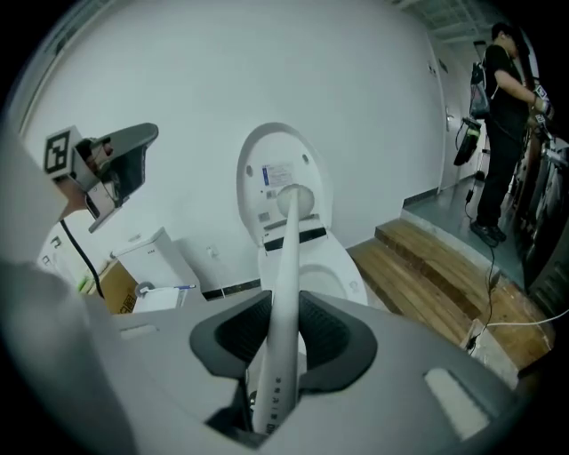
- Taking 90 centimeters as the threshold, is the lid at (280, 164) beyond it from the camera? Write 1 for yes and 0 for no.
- 0
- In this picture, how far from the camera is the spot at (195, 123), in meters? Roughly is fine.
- 0.46 meters
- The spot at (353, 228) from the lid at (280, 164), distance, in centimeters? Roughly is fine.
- 72 centimeters
